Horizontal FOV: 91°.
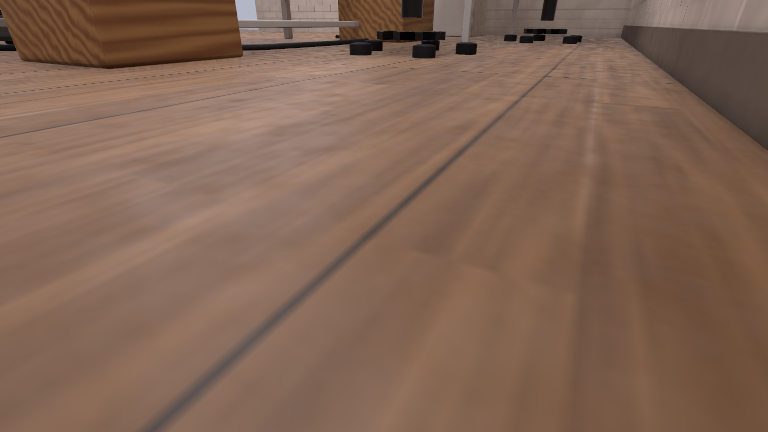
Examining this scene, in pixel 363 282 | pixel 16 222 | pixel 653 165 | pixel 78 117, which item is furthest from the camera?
pixel 78 117

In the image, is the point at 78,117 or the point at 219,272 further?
the point at 78,117

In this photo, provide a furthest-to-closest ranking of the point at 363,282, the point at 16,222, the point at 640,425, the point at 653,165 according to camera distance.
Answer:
1. the point at 653,165
2. the point at 16,222
3. the point at 363,282
4. the point at 640,425

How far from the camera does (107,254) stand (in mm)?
235

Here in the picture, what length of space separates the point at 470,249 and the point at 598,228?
0.100m

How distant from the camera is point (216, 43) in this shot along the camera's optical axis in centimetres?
143.5

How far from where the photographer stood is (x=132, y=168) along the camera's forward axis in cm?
37.3

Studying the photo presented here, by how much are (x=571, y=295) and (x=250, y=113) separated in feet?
1.789

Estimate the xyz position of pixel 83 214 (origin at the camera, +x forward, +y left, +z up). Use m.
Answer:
(0.284, 0.224, 0.001)

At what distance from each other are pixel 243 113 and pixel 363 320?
51.3cm

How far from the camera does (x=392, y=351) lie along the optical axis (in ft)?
0.548

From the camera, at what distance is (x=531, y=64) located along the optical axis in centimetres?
134.9

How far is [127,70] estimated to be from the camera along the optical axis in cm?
112.0

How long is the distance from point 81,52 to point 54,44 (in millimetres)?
140

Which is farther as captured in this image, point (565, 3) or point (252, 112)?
point (565, 3)

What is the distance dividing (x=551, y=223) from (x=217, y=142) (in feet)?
1.245

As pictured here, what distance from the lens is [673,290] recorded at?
0.206m

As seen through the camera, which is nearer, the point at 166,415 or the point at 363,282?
the point at 166,415

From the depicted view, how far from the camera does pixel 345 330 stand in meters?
0.178

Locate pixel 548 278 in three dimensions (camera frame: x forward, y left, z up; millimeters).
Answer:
(216, -93, -35)

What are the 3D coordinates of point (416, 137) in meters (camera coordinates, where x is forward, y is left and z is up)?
(0.480, -0.041, 0.099)

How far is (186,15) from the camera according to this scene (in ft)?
4.296

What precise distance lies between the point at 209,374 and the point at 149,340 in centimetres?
3.9
